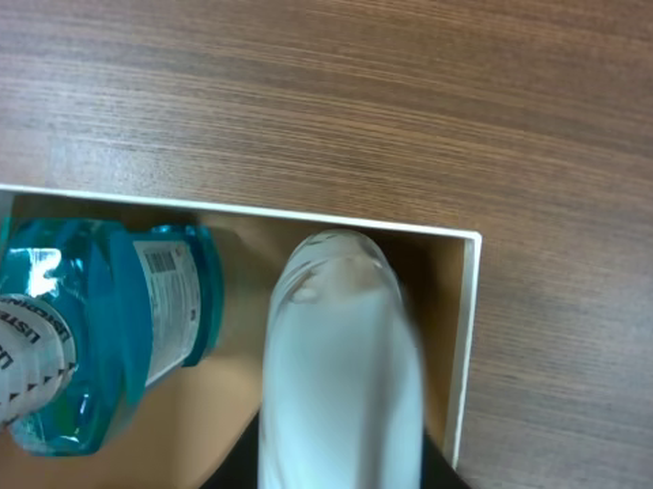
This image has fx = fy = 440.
dist pixel column 623, row 446 to the blue mouthwash bottle seen at column 98, row 319 = 29.9 cm
sensor-to-pixel column 623, row 446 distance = 26.1 cm
the blue mouthwash bottle seen at column 98, row 319 z distance from camera = 14.9 cm
pixel column 226, row 349 distance to camera = 26.9 cm
more remote of pixel column 555, row 353 and pixel column 241, row 465 = pixel column 555, row 353
sensor-to-pixel column 480, row 137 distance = 26.2 cm
